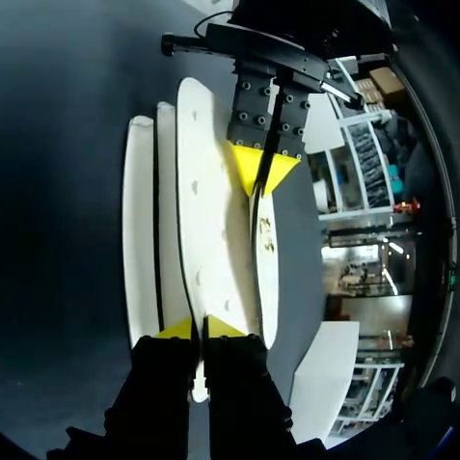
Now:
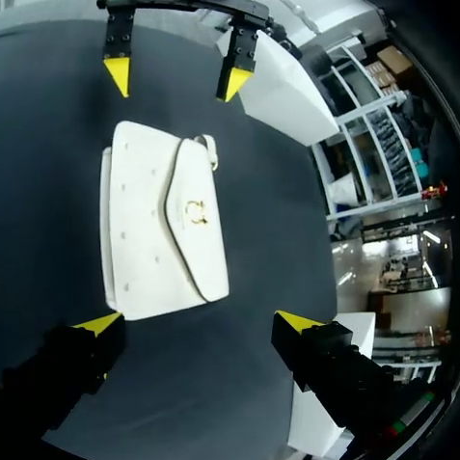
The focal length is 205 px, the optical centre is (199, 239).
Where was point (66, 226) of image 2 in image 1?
[63, 240]
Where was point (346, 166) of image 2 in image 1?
[316, 172]
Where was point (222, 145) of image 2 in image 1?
hidden
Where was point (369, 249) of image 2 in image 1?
[328, 252]
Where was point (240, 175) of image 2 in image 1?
hidden
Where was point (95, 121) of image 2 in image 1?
[118, 74]
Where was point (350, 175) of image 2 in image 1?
[322, 181]
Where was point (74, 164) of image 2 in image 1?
[81, 130]
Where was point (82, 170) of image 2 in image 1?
[93, 142]
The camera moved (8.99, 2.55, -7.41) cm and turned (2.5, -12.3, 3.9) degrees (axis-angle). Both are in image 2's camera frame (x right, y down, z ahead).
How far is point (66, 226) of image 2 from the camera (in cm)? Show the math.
In image 1: (63, 240)
Lens distortion: too large to triangulate
Depth by eye ≈ 19.2 cm
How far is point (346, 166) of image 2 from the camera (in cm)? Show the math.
In image 1: (316, 172)
Lens distortion: too large to triangulate
Depth by eye ≈ 214.6 cm
